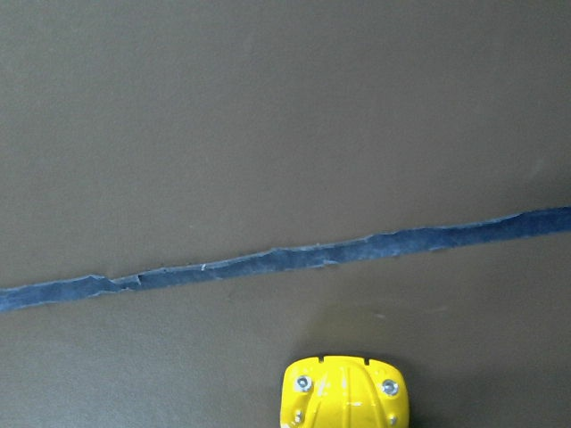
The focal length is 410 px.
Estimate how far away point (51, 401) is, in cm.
18.0
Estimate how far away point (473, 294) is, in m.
0.157
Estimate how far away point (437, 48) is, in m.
0.136
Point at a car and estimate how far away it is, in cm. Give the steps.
Pixel: (330, 391)
Edge pixels: (282, 391), (407, 391)
Span in pixels = 407 - 282 = 125 px
True span ~ 4.6 cm
Depth = focal length * true span / span in pixels = 410 * 4.6 / 125 = 15.1 cm
